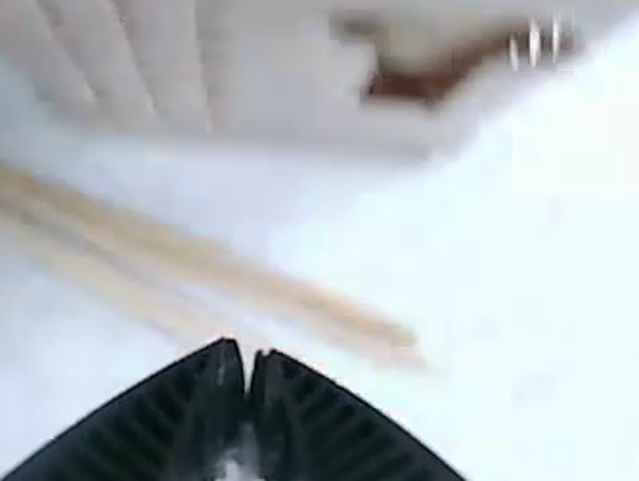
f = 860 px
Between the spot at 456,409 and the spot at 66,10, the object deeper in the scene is the spot at 456,409.
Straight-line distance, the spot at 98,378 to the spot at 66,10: 14 cm.
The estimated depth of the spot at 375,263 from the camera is 28 cm.
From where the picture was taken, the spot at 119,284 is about 28 cm away.
